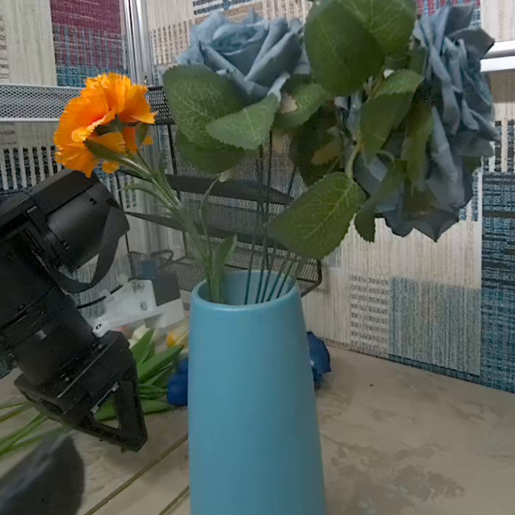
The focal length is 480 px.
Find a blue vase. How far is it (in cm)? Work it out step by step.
Pixel: (258, 501)
Edge pixels: (190, 457), (321, 453)
Size in the image = sqrt((321 - 190)^2 + (457 - 453)^2) = 131 px
Real size: about 8.3 cm
Depth = focal length * real size / size in the image = 480 * 8.3 / 131 = 30.4 cm
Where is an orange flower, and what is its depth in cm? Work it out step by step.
Pixel: (102, 113)
Edge pixels: (79, 170), (128, 78)
Size in the image = sqrt((128 - 79)^2 + (170 - 78)^2) = 104 px
Real size: about 7.3 cm
Depth = focal length * real size / size in the image = 480 * 7.3 / 104 = 33.7 cm
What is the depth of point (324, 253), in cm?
20.9
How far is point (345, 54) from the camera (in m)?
0.207
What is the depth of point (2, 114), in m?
0.709
